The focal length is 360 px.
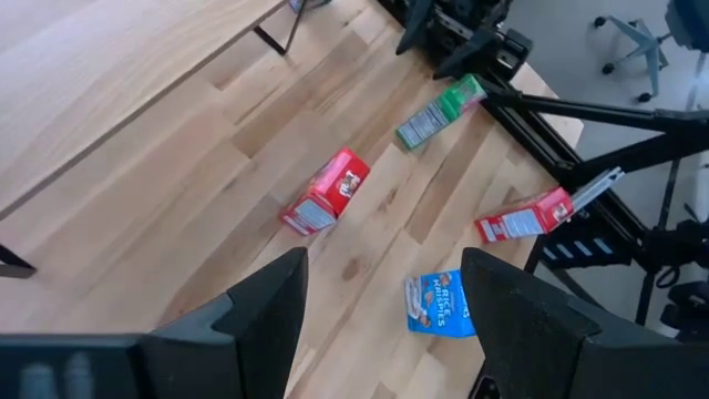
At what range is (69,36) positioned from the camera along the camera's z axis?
11.17 inches

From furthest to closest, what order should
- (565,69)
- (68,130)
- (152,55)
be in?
1. (565,69)
2. (152,55)
3. (68,130)

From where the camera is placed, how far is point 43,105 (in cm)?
26.6

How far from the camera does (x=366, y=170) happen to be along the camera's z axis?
393 mm

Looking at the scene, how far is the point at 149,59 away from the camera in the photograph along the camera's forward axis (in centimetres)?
30.4

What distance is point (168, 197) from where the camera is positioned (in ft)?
1.381

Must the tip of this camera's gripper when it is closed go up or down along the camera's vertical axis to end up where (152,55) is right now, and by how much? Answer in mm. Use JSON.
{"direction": "up", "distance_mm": 145}

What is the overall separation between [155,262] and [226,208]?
9.8 cm

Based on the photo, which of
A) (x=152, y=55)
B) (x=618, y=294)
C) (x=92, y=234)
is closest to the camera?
(x=152, y=55)

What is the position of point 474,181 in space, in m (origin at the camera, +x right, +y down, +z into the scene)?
(0.203, -0.037, 0.618)

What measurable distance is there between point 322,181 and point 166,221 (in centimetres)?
19.7

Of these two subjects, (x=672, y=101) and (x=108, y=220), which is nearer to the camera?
(x=108, y=220)

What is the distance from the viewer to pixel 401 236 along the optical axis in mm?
534

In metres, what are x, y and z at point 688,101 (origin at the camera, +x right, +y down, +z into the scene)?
(2.534, -0.772, 2.715)

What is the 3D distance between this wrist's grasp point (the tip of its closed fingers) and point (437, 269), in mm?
458

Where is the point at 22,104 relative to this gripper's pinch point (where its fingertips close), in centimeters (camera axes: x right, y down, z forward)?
(-25.5, -9.1, 15.1)

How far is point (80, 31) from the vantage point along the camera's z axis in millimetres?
288

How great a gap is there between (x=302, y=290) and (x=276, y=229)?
377 millimetres

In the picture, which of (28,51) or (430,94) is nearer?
(28,51)

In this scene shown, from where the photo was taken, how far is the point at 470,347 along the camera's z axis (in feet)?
1.761

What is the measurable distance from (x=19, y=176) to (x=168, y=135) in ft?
0.647

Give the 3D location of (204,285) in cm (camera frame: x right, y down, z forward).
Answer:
(-17.7, 9.6, 41.5)

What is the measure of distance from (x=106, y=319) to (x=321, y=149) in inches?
12.75

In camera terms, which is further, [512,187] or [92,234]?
[512,187]

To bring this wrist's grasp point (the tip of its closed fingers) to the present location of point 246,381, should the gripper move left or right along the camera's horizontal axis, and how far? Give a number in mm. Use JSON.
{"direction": "left", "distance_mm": 29}

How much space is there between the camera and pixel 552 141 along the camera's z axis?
2.307 feet

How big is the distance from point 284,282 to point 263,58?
0.501 meters
